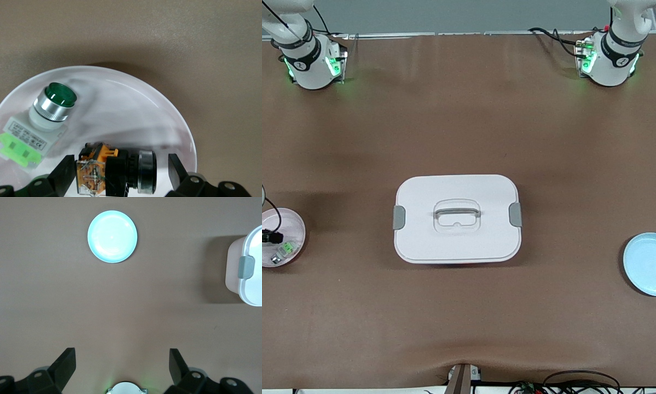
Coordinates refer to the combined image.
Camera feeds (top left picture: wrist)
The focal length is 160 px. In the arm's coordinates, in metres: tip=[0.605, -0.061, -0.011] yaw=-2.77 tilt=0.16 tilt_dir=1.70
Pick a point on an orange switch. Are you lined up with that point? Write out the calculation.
Orange switch: pixel (117, 172)
Where the gripper would land: (121, 157)
Error right in the picture ~ 0.000 m
Error up in the picture ~ 0.010 m (measured in the arm's xy plane; from this camera angle, the point appears below the landing spot)
Picture right, in the arm's axes = (cos(yaw), sin(yaw)) = (cos(-2.77), sin(-2.77)) = (-0.932, -0.363)
Picture up, in the arm's axes = (-sin(yaw), cos(yaw)) = (0.363, -0.932)
Move = error right * picture right + error up * picture up = 0.000 * (-0.932, -0.363) + 0.010 * (0.363, -0.932) = (0.004, -0.009) m
Goal = tip + move = (0.605, -0.061) + (0.004, -0.009) = (0.609, -0.070) m
Length of the move = sqrt(0.004**2 + (-0.009)**2) = 0.010 m
Lined up (within 0.02 m)? 0.010 < 0.02, so yes
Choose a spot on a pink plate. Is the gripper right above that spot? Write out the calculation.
Pink plate: pixel (135, 106)
Where the gripper would land: (121, 157)
Error right in the picture ~ 0.015 m
Error up in the picture ~ 0.057 m
Picture right, in the arm's axes = (cos(yaw), sin(yaw)) = (cos(-2.77), sin(-2.77)) = (-0.932, -0.363)
Picture up, in the arm's axes = (-sin(yaw), cos(yaw)) = (0.363, -0.932)
Move = error right * picture right + error up * picture up = 0.015 * (-0.932, -0.363) + 0.057 * (0.363, -0.932) = (0.007, -0.059) m
Goal = tip + move = (0.605, -0.061) + (0.007, -0.059) = (0.612, -0.120) m
Length of the move = sqrt(0.007**2 + (-0.059)**2) = 0.059 m
Lined up (within 0.02 m)? 0.059 >= 0.02, so no
